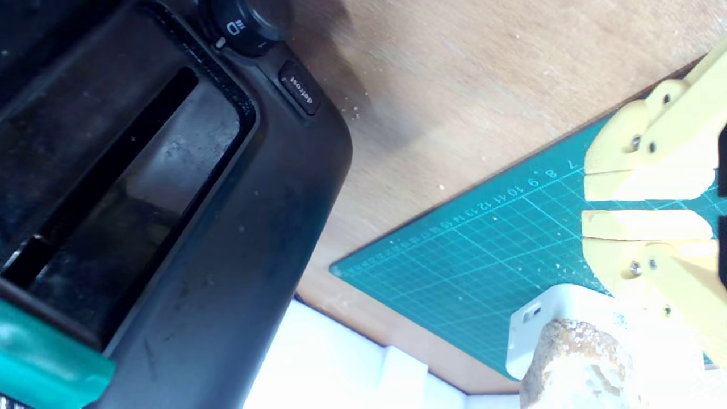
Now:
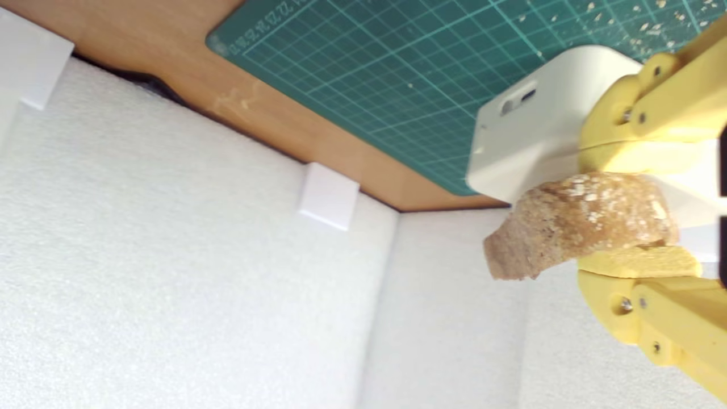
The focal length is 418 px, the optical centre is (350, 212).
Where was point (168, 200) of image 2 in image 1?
[286, 374]
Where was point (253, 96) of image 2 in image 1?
[352, 299]
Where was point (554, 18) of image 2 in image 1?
[539, 269]
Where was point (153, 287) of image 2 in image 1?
out of view
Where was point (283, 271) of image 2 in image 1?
out of view
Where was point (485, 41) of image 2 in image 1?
[501, 278]
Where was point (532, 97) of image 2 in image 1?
[539, 312]
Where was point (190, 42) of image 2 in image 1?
[318, 268]
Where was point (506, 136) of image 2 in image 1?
[526, 337]
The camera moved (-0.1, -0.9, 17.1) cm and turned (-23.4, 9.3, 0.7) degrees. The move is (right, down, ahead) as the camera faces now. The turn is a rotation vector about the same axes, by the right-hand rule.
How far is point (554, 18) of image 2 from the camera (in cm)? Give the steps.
In image 1: (539, 269)
Lens distortion: small
Corrected for the turn = (539, 269) rotated by (23.4, -9.3, -0.7) degrees = (465, 94)
Disparity in x = 465 − 554 = -89 px
Pixels from centre = 465 − 350 = 115 px
Depth = (focal length × move right − pixels from centre × move ahead) / disparity = (418 × (-0.1) − 115 × 17.1) / (-89) = (-41.8 − 1966.5) / (-89) = -2008.3 / (-89) = 22.6 cm
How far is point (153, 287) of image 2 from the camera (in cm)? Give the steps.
In image 1: out of view, so can't triangulate
Depth by eye ≈ 41.4 cm
